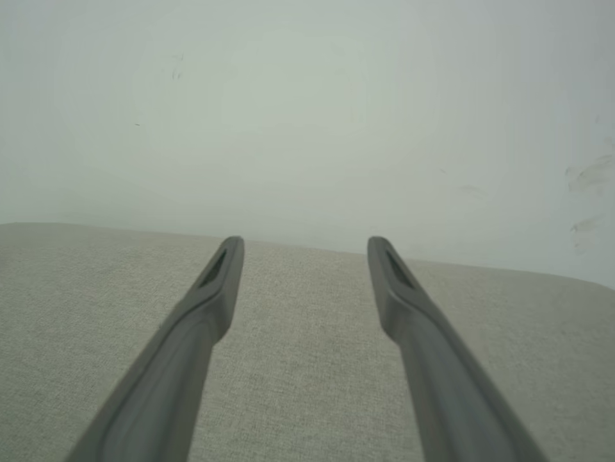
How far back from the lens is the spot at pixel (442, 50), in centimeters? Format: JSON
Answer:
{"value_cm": 49}
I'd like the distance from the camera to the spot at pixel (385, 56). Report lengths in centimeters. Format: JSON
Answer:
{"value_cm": 51}
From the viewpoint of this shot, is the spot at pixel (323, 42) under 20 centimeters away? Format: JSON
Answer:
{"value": false}
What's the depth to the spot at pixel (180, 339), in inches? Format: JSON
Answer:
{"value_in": 3}
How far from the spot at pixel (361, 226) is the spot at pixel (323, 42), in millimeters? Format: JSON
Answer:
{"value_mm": 339}
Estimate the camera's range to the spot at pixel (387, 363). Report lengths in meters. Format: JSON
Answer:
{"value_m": 0.28}
